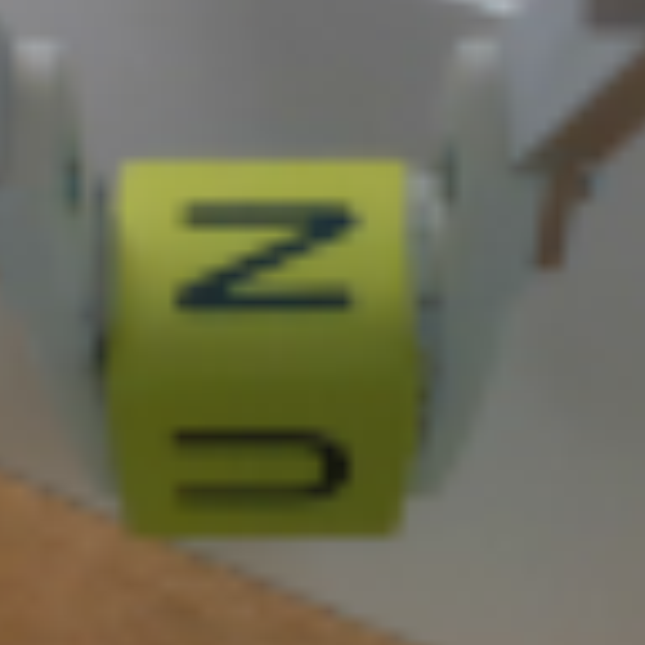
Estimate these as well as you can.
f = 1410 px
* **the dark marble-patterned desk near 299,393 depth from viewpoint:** Not in view.
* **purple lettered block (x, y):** Not in this picture.
